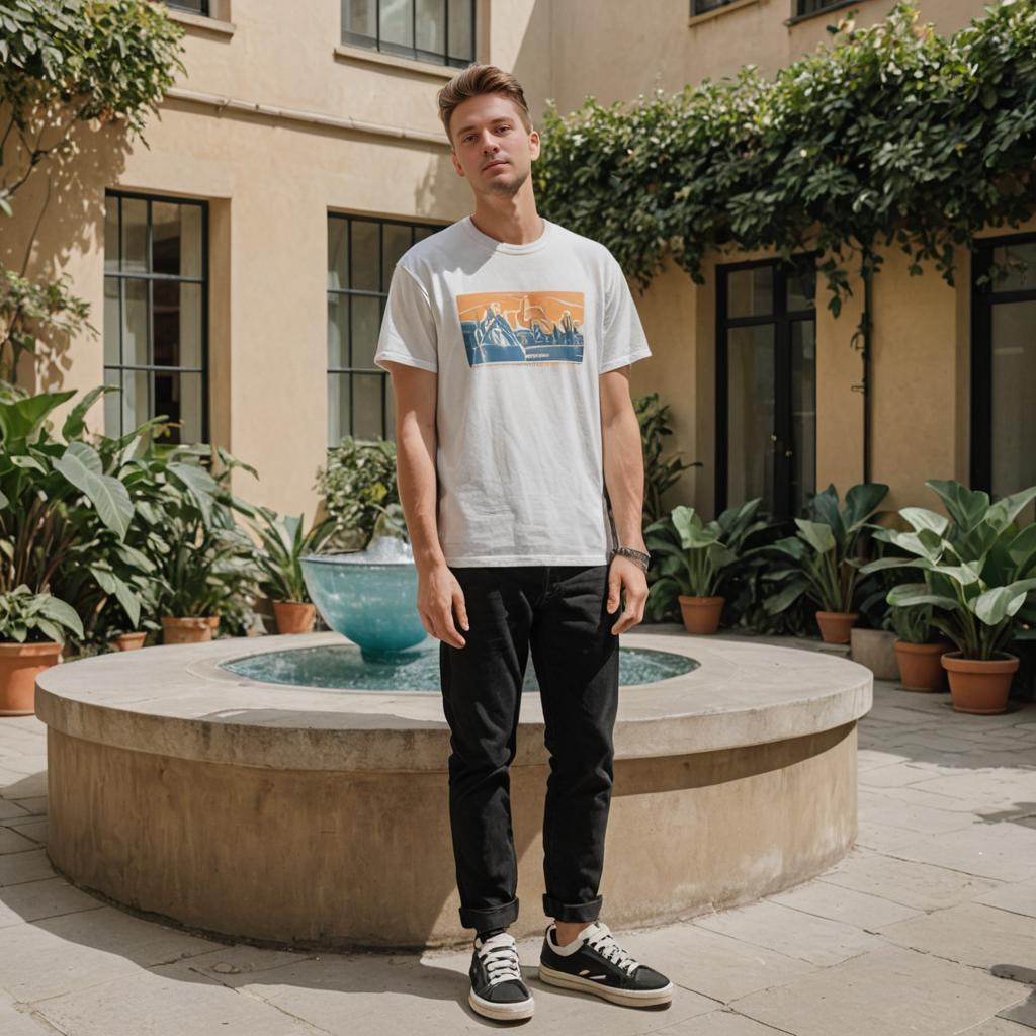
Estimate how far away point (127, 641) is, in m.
7.305
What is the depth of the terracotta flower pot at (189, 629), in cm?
754.3
